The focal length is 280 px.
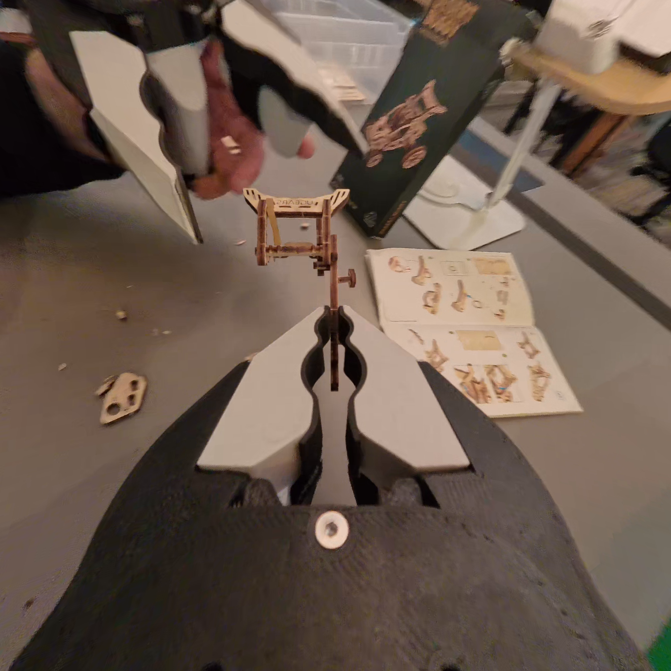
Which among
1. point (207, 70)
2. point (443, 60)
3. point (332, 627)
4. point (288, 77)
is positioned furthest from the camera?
point (443, 60)

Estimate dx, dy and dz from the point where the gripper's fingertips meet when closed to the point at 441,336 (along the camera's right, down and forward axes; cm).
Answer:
(9.3, 1.6, 9.7)

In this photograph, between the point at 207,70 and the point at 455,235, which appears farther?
the point at 455,235

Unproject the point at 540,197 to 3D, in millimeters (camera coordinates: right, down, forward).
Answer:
(317, -213, 435)

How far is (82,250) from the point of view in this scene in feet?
0.776

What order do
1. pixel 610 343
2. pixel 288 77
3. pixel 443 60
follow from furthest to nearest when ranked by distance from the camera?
pixel 610 343
pixel 443 60
pixel 288 77

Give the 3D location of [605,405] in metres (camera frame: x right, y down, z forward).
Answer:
(0.240, 0.062, 0.250)

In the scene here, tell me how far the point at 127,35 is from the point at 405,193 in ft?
0.699

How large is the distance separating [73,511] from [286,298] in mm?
187

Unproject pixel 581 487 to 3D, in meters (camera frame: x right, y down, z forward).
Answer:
(0.181, 0.112, 0.207)

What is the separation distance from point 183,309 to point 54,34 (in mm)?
150

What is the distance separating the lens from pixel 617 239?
1.334 ft

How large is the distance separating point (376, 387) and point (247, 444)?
1.53 inches

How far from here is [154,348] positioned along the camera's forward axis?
20.4 centimetres

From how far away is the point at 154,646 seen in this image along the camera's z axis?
38mm

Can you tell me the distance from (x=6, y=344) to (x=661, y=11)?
47.1 centimetres

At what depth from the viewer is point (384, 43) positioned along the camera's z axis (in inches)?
16.77

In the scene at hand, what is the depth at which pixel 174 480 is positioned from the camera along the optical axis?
60 millimetres

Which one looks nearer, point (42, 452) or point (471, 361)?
point (42, 452)

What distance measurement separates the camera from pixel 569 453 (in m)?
0.220

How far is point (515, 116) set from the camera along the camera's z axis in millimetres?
1626

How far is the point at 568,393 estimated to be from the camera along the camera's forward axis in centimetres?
24.5

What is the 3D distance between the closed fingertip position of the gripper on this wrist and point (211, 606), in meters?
0.125

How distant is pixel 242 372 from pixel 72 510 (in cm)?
14.9

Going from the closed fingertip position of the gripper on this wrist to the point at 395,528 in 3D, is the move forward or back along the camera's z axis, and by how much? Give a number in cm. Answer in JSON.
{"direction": "back", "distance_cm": 10.3}

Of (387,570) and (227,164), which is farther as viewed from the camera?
(227,164)

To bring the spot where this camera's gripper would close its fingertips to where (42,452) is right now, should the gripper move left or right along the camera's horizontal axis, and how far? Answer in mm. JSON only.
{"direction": "left", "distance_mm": 168}
